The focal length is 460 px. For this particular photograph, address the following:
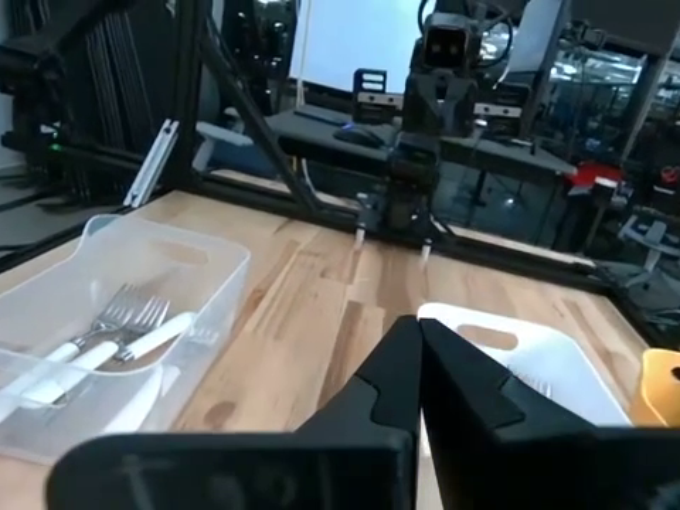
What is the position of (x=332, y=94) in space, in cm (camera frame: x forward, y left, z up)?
(282.2, 4.0, 98.2)

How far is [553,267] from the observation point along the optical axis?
747 mm

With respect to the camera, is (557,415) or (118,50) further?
(118,50)

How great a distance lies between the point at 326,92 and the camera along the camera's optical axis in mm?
2829

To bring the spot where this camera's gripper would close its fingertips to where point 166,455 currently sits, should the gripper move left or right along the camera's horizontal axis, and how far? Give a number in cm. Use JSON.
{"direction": "left", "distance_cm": 3.3}

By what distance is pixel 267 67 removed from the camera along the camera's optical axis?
3500mm

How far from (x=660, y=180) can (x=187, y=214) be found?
2165mm

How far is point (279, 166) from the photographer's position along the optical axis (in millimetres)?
717

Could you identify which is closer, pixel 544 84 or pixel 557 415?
pixel 557 415

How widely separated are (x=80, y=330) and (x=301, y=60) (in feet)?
8.871

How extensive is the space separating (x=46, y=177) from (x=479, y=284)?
281.8cm

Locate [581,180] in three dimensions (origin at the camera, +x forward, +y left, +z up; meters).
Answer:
(2.292, -1.262, 0.388)

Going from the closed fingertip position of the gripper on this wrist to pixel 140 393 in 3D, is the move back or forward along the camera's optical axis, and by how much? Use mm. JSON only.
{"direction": "forward", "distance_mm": 160}

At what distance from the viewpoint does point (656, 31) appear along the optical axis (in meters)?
3.012

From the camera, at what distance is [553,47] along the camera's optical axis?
1181 millimetres

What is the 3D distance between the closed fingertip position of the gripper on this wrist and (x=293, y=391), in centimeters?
29.0

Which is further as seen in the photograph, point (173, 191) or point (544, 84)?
point (544, 84)

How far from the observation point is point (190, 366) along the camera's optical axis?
12.80 inches

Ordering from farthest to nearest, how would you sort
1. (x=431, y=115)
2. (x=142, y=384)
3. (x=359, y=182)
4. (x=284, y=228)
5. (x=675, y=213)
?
(x=675, y=213) → (x=359, y=182) → (x=284, y=228) → (x=431, y=115) → (x=142, y=384)

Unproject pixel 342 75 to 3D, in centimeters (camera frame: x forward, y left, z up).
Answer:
(277.5, -2.0, 107.9)

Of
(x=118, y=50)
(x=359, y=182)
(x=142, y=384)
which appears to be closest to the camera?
(x=142, y=384)

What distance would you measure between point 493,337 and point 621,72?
3685 millimetres

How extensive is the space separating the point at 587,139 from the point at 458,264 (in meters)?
3.324

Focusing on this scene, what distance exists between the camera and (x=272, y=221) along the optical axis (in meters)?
0.723

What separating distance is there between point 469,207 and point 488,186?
19.13 inches

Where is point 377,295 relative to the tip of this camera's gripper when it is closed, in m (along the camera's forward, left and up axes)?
(0.457, -0.028, -0.031)

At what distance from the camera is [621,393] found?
0.464 meters
